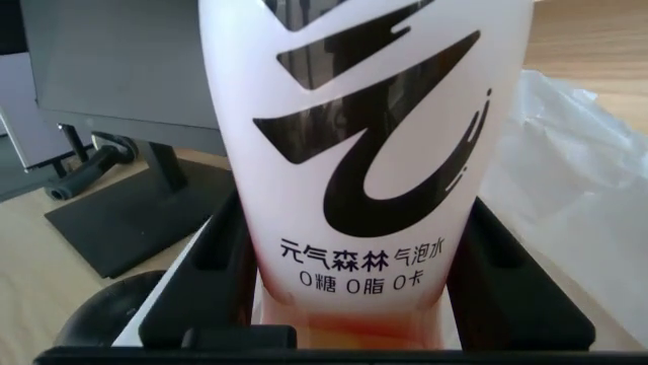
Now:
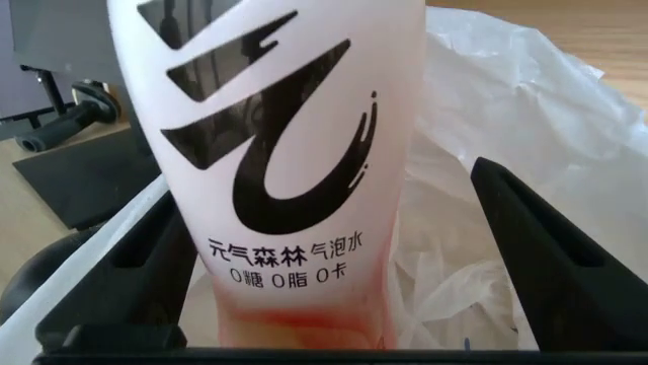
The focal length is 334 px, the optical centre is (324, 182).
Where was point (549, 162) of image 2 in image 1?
[564, 190]
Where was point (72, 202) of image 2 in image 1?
[103, 249]
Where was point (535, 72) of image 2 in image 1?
[540, 108]
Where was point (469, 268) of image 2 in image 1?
hidden
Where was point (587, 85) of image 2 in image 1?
[592, 118]
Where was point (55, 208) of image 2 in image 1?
[87, 257]
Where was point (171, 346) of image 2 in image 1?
on the gripper
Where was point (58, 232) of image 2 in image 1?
[92, 281]
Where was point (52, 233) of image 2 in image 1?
[87, 283]
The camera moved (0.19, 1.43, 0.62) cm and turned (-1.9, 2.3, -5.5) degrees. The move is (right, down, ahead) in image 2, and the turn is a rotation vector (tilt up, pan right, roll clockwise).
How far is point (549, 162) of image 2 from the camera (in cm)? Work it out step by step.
Same point in image 1: (564, 190)
Lens distortion: small
Without the rotation = (564, 190) rotated by (1.9, -2.3, 5.5) degrees = (543, 201)
Parallax in y = 201 - 162 = 39 px
Pixels from centre = 201 - 182 = 19 px
Depth = (focal length · move down - pixels from centre · move ahead) / parallax = (334 · 1.43 - 19 · 0.62) / 39 = (477.62 - 11.78) / 39 = 465.84 / 39 = 11.9 cm
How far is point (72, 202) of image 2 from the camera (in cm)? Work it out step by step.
Same point in image 1: (103, 249)
Lens distortion: small
Without the rotation = (103, 249) rotated by (1.9, -2.3, 5.5) degrees = (79, 217)
Parallax in y = 217 - 202 = 15 px
Pixels from centre = 217 - 182 = 35 px
Depth = (focal length · move down - pixels from centre · move ahead) / parallax = (334 · 1.43 - 35 · 0.62) / 15 = (477.62 - 21.7) / 15 = 455.92 / 15 = 30.4 cm
